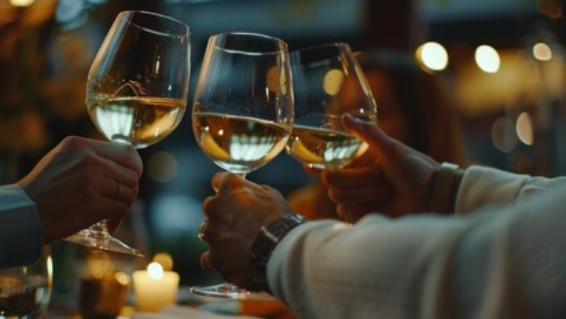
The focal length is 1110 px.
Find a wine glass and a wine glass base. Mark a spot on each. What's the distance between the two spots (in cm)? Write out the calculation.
Wine glass: pixel (243, 113), depth ≈ 94.8 cm
Wine glass base: pixel (230, 292), depth ≈ 93.9 cm
Gap in the image plane ≈ 15.2 cm
Depth gap = 94.8 − 93.9 = 0.9 cm
Total distance = √(gap in the image plane² + depth gap²) = √(15.2² + 0.9²) = 15.2 cm
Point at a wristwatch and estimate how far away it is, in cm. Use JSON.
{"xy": [268, 245], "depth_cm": 82.4}
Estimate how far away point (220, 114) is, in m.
0.946
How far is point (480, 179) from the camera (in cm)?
119.2
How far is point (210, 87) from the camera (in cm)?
95.5
